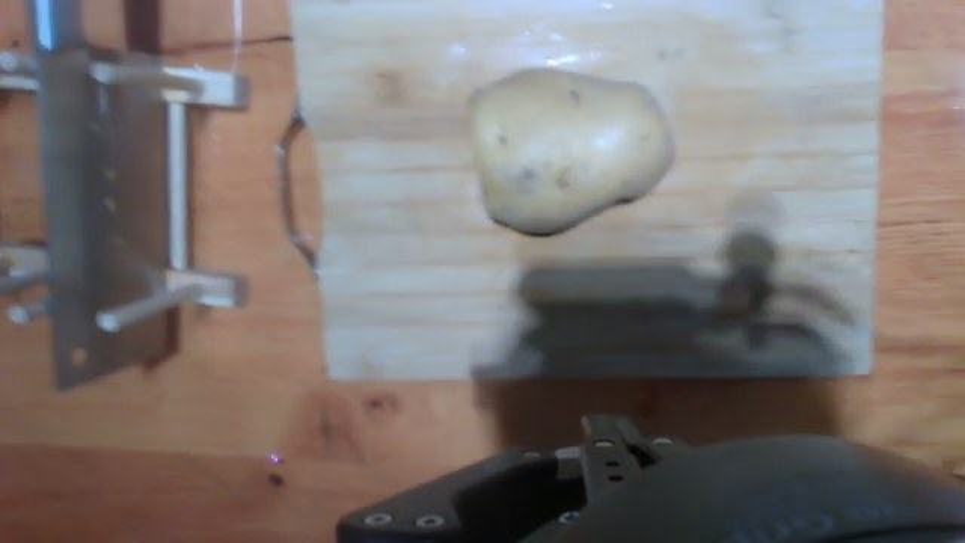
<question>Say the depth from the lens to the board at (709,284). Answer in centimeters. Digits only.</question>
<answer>40.9</answer>
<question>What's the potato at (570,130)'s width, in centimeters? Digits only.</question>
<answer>9.6</answer>
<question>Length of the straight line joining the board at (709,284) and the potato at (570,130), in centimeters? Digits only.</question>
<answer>13.8</answer>
